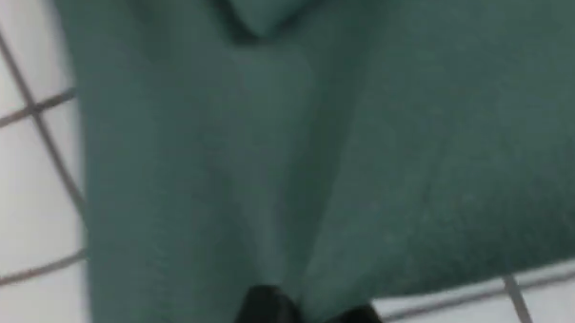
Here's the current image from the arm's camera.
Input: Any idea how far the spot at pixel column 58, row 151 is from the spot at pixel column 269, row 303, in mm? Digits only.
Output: 126
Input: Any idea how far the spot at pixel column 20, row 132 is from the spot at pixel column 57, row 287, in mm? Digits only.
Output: 43
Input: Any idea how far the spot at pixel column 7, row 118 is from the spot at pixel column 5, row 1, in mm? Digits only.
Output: 30
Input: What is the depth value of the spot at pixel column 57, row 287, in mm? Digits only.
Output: 232
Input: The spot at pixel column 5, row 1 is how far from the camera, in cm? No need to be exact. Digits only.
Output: 21
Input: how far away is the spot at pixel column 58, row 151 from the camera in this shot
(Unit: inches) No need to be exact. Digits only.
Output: 9
